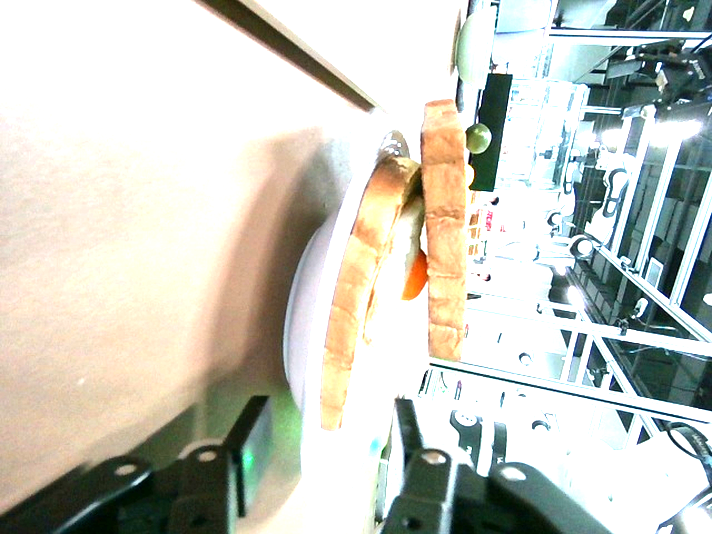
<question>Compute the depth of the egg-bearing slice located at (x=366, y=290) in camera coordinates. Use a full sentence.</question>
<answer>Seen from the camera, the egg-bearing slice located at (x=366, y=290) lies at a depth of 203 mm.</answer>
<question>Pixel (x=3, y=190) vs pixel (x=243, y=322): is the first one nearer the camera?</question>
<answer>Yes</answer>
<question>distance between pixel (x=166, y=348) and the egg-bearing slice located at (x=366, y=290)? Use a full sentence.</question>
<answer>The vector from pixel (x=166, y=348) to the egg-bearing slice located at (x=366, y=290) has a length of 97 mm.</answer>
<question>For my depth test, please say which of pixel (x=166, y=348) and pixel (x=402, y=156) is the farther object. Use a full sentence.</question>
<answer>Comparing how far pixel (x=166, y=348) and pixel (x=402, y=156) are from the camera, the farther is pixel (x=402, y=156).</answer>
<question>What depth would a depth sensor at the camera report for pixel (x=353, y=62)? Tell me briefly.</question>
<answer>The picture puts pixel (x=353, y=62) at a depth of 246 mm.</answer>
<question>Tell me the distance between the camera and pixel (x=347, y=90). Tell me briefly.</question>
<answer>The distance from the camera to pixel (x=347, y=90) is 248 mm.</answer>
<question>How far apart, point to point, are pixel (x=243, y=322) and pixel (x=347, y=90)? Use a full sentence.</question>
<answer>In the real scene, pixel (x=243, y=322) and pixel (x=347, y=90) are separated by 151 mm, point to point.</answer>
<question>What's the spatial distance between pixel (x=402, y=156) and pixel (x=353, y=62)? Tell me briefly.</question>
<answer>Pixel (x=402, y=156) and pixel (x=353, y=62) are 61 mm apart.</answer>
